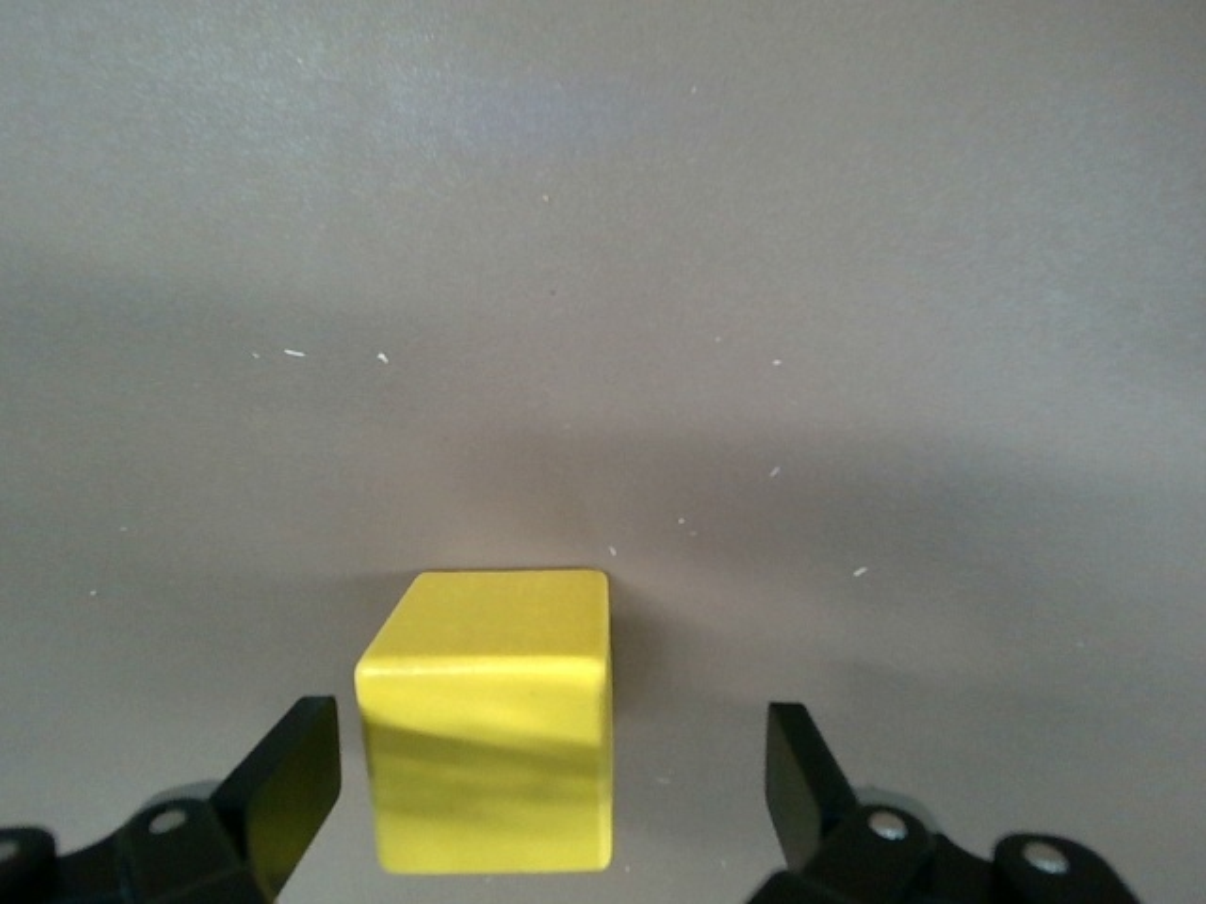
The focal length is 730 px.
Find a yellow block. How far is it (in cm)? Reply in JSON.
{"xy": [483, 678], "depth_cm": 14.3}
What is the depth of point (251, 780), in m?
0.117
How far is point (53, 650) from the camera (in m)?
0.194
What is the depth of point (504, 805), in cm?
14.7
